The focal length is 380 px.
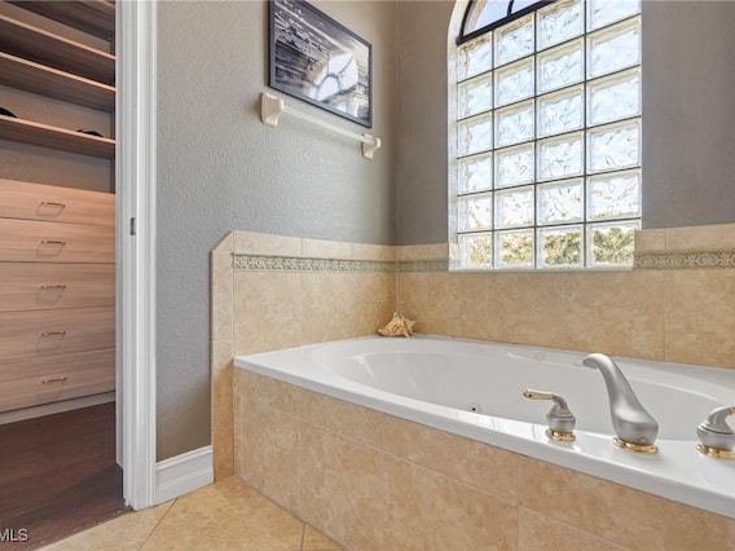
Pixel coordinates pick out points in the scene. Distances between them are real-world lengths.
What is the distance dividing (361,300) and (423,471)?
48.8 inches

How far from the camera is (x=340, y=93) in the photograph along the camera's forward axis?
2.01 meters

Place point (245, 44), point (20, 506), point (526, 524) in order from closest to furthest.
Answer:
point (526, 524), point (20, 506), point (245, 44)

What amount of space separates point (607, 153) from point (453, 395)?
1290 millimetres

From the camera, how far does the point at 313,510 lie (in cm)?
120

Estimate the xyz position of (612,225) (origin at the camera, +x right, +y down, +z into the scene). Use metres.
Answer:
(1.08, -0.22, 1.71)

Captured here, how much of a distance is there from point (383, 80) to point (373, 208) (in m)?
0.78

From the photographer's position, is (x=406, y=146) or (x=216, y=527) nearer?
(x=216, y=527)

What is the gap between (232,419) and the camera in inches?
60.1

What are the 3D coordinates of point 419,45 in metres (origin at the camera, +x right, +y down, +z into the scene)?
(0.31, -1.36, 2.25)

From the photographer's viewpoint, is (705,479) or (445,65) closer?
(705,479)

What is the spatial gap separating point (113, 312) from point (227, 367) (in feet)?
4.64

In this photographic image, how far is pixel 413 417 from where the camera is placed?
96 cm

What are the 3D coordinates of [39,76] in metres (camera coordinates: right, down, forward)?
(-1.91, -1.15, 2.13)

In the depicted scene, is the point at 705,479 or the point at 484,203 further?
the point at 484,203

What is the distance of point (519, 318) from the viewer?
1.84m

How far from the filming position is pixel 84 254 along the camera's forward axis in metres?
2.28

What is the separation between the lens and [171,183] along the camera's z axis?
4.49ft

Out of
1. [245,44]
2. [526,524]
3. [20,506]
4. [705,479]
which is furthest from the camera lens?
[245,44]

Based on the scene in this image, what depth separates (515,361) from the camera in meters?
1.68

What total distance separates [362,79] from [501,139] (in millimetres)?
835

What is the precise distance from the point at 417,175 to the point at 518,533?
186 centimetres

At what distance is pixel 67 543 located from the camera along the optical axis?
1.10 metres
